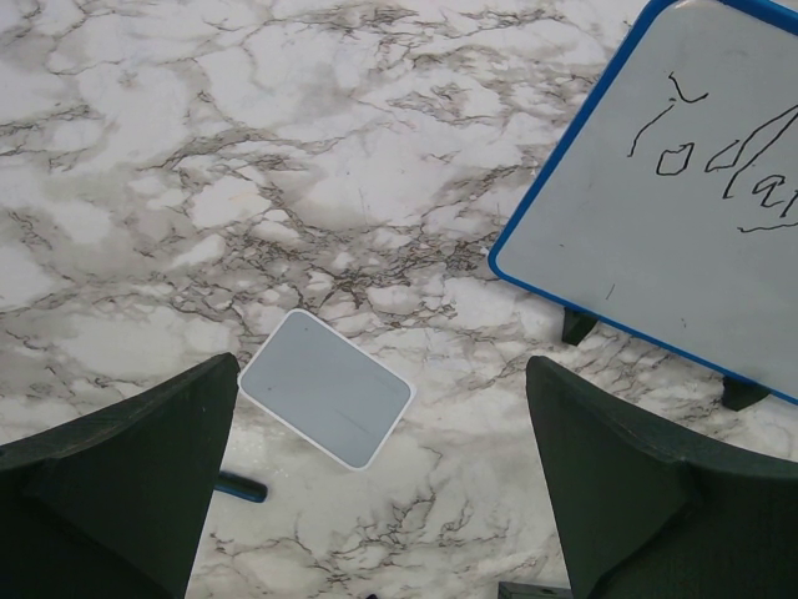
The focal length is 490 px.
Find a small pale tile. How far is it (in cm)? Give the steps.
Position in the image: (327, 388)
Endpoints: (263, 344), (389, 434)
Size in the image = sqrt((389 - 263)^2 + (434 - 344)^2) = 155 px
Physical size: about 10.2 cm
Distance = focal length * physical size / size in the image = 490 * 10.2 / 155 = 32.2 cm
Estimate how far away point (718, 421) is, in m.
0.376
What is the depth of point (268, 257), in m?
0.362
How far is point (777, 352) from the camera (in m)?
0.333
